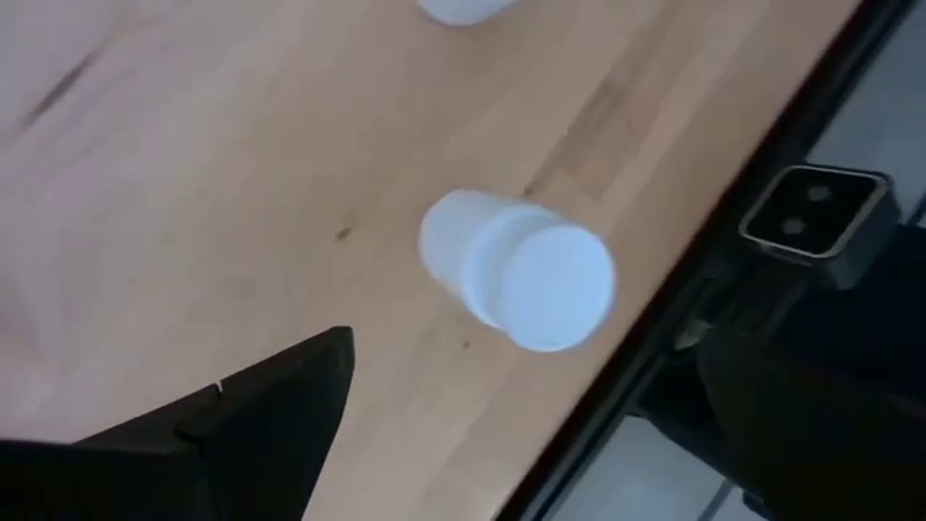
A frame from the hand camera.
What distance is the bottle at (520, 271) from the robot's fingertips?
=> 2.0 cm
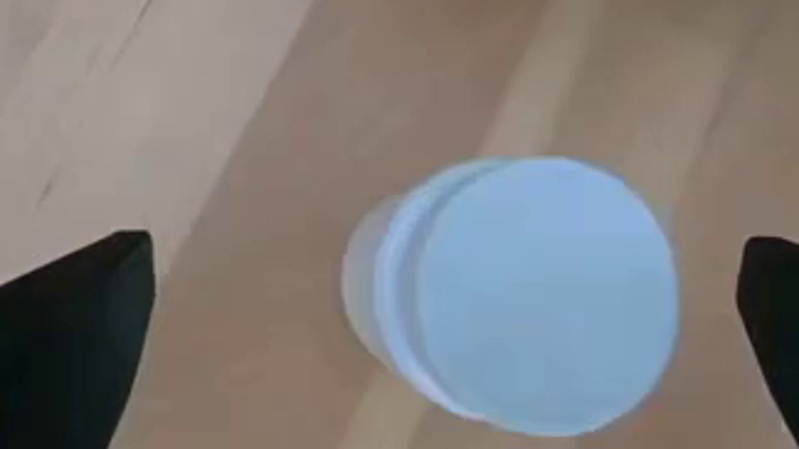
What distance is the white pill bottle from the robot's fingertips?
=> 1.5 cm
